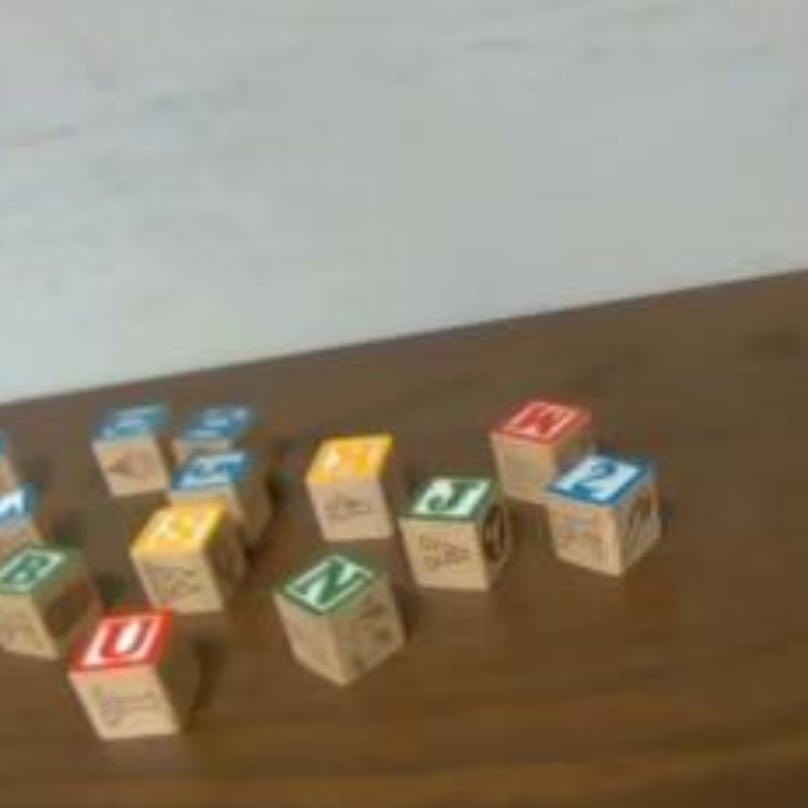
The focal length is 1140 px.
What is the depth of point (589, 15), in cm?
53.8
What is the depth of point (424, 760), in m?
0.345
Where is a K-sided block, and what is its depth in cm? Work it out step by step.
Position in the image: (138, 673)
Opposite edges: (71, 679), (197, 669)
Size in the image = √((197 − 71)² + (679 − 669)²) = 126 px
True size ≈ 4.0 cm
Depth = focal length × true size / size in the image = 1140 × 4.0 / 126 = 36.2 cm
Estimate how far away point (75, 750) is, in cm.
38.0
